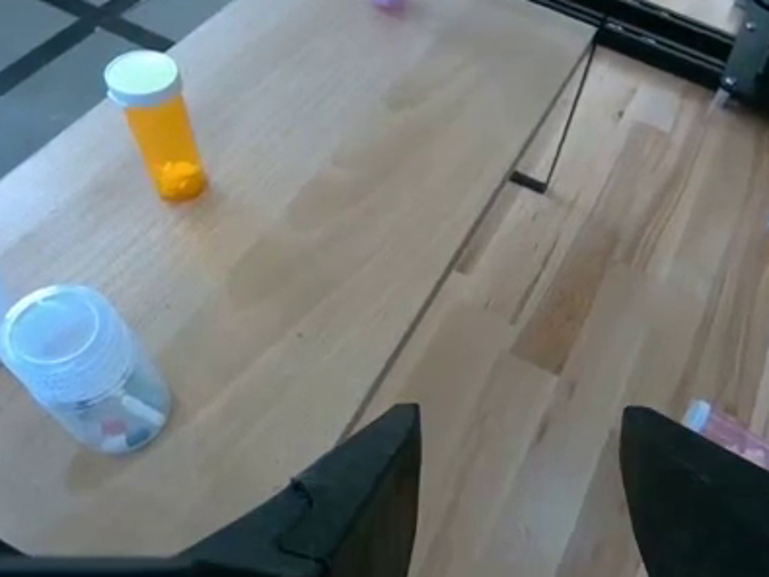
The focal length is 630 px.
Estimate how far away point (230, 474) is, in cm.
22.7
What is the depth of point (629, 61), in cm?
63.6
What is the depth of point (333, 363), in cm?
25.5
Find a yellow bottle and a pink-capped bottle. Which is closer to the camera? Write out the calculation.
Yellow bottle: at (141, 75), depth: about 24.0 cm
Pink-capped bottle: at (386, 0), depth: about 38.1 cm
Comparison: 24.0 < 38.1
Closer to the camera: yellow bottle
